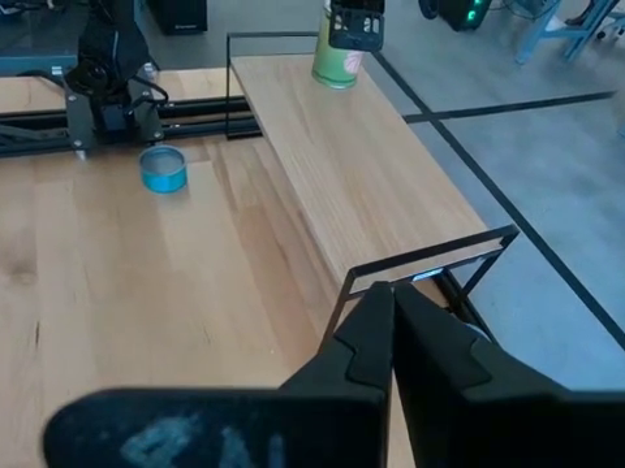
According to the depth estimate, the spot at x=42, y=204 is 0.57 meters from the camera.
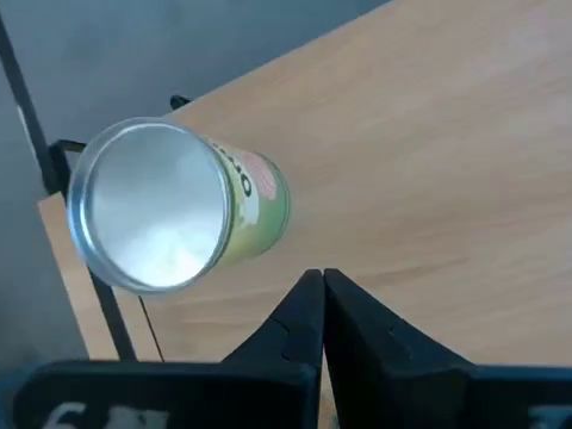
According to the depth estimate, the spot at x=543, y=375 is 0.03 meters from the camera.
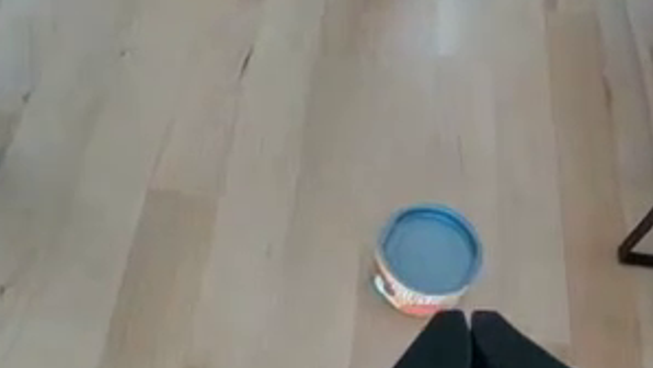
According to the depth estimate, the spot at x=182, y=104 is 0.52 meters from the camera.
